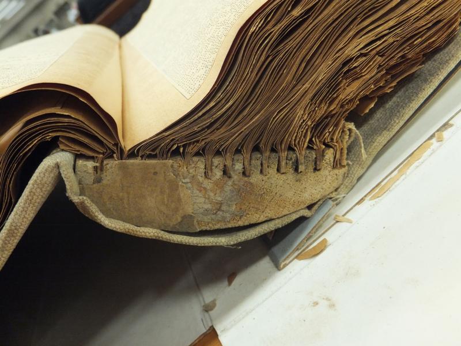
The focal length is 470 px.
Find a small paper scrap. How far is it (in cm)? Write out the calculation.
Pixel: (313, 250)
Opposite edges: (298, 259), (327, 241)
Apparent size = √((327 − 298)² + (259 − 241)²) = 34 px
Actual size ≈ 1.6 cm
Depth = focal length × actual size ÷ apparent size = 470 × 1.6 ÷ 34 = 22.1 cm
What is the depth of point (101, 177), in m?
0.19
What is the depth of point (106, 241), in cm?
26.0
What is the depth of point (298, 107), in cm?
19.4
